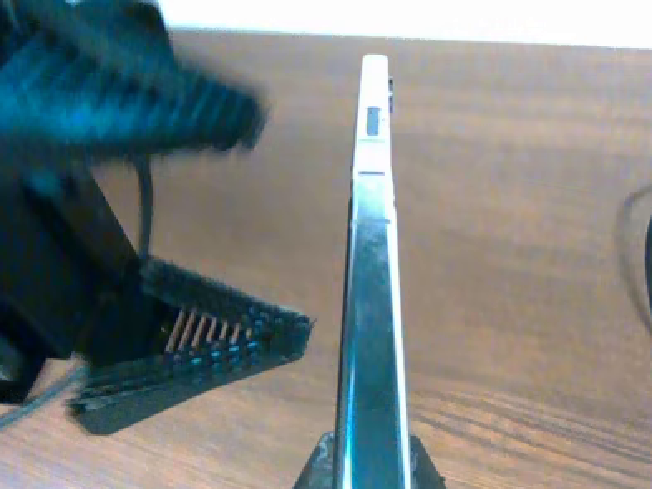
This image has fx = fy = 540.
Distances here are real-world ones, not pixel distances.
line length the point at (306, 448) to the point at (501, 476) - 13.2 cm
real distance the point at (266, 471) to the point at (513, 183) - 30.4 cm
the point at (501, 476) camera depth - 32.4 cm
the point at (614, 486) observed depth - 30.3 cm
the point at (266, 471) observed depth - 36.8 cm
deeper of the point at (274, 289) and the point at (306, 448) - the point at (274, 289)
